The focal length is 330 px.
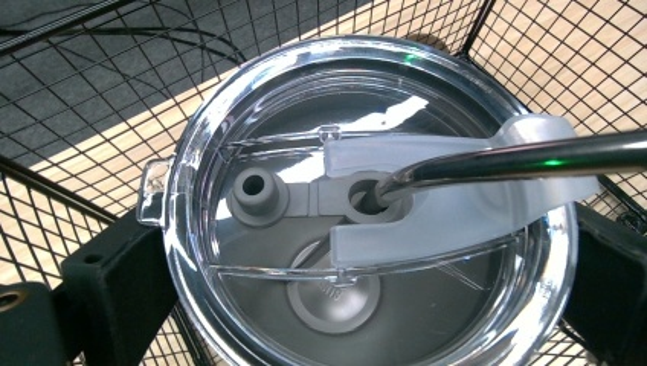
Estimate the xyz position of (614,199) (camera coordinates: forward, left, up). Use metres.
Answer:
(0.260, -0.230, -0.012)

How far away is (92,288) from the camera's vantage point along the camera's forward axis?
0.060m

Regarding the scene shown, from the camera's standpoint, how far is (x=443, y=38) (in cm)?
33.0

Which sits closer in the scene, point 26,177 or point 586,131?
point 26,177

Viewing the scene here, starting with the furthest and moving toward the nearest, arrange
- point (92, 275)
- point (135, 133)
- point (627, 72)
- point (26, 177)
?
point (627, 72), point (135, 133), point (26, 177), point (92, 275)

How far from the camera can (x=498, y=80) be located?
12.10 inches

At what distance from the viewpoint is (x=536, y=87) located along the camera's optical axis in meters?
0.303

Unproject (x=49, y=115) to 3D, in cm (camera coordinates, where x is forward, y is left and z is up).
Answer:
(105.4, 87.9, 21.9)

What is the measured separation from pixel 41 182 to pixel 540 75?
0.380 meters

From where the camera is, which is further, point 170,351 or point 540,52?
point 540,52

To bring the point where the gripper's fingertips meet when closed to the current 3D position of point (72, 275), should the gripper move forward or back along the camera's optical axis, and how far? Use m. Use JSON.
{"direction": "back", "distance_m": 0.054}

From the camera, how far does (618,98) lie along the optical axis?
296 millimetres

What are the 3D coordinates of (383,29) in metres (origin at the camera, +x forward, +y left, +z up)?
(0.336, -0.061, 0.156)

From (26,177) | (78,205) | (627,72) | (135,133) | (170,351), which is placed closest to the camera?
(26,177)

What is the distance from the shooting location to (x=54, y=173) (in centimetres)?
27.3

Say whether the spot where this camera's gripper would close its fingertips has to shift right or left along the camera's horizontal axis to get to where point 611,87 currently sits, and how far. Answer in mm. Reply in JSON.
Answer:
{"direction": "right", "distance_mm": 254}

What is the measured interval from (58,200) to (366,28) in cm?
30.1

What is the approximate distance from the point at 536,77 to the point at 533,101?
2.9 centimetres

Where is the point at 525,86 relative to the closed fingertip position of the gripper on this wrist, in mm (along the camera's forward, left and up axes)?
(190, -177, 97)

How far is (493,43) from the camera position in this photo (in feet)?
1.065

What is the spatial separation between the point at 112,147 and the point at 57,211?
0.215 ft

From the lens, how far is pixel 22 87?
111.1cm

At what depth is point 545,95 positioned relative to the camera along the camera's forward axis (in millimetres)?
299

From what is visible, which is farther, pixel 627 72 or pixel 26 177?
pixel 627 72

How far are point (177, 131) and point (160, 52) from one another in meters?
1.082

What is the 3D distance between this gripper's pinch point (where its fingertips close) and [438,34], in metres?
0.290

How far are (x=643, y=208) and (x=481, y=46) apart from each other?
19.2 cm
